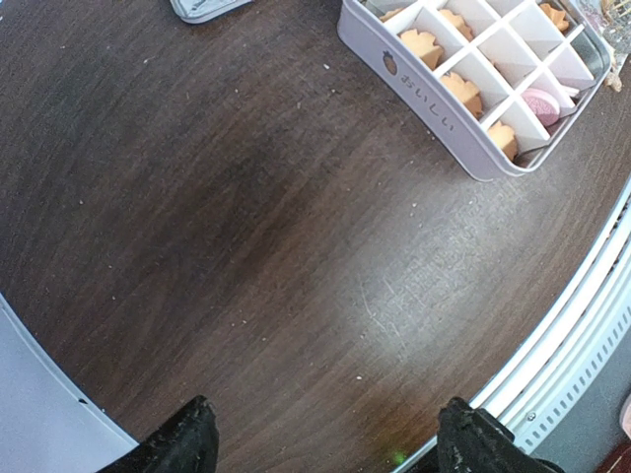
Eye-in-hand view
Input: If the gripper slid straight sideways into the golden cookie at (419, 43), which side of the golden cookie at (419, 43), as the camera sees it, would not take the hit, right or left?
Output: Right
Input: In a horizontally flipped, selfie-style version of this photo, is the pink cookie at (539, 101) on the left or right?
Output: Left
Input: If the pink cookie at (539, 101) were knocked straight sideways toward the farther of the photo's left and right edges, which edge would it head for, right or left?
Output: Left
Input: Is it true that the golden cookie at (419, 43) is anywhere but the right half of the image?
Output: No
